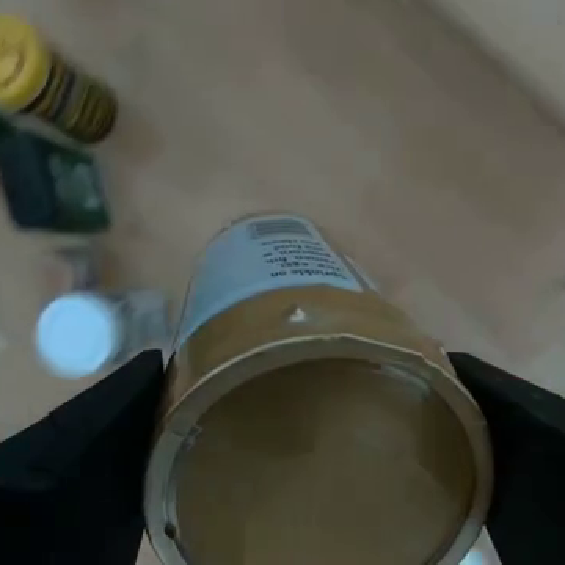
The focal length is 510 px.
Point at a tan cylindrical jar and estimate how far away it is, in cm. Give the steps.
Position in the image: (294, 399)
Opposite edges: (167, 389), (466, 389)
Span in pixels = 466 - 167 = 299 px
Real span ≈ 4.8 cm
Depth = focal length × real span / span in pixels = 510 × 4.8 / 299 = 8.2 cm
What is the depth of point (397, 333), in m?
0.084
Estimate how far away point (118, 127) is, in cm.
38.1
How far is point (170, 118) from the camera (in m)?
0.376
